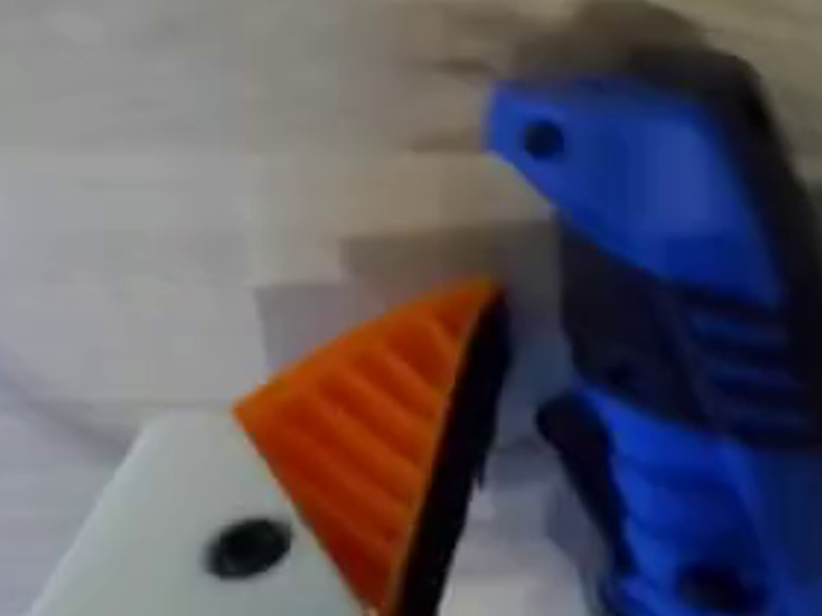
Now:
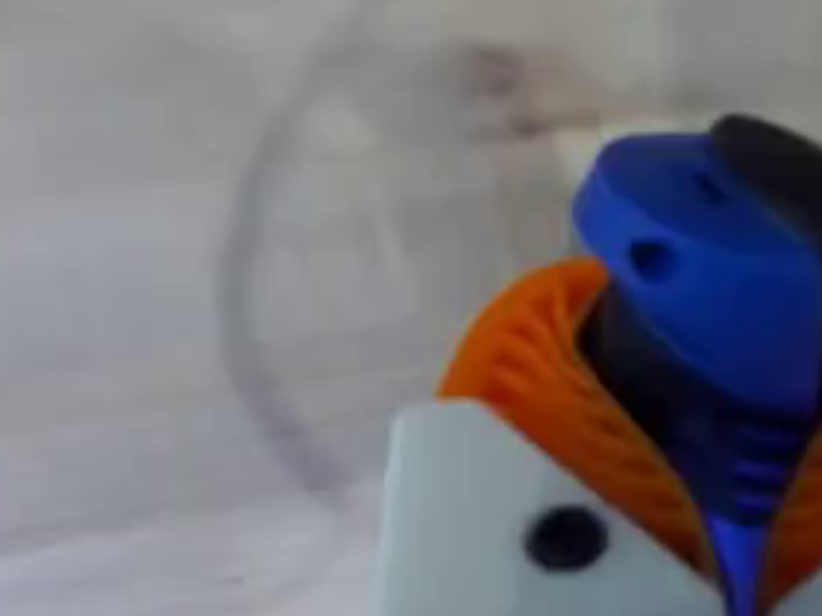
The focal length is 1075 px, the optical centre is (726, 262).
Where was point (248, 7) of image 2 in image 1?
out of view
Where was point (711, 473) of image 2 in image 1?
moved
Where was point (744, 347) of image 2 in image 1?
moved
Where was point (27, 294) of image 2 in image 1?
out of view
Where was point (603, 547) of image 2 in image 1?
on the gripper
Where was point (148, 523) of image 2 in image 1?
out of view
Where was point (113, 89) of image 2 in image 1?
out of view
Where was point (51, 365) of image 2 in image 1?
out of view
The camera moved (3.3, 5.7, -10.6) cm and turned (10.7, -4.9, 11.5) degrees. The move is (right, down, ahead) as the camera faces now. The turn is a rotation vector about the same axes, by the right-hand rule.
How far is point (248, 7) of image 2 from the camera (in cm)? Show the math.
Same point in image 1: out of view, so can't triangulate
Estimated depth ≈ 27.8 cm
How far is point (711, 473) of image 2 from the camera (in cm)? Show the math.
Same point in image 1: it moved, so can't triangulate
Estimated depth ≈ 18.3 cm
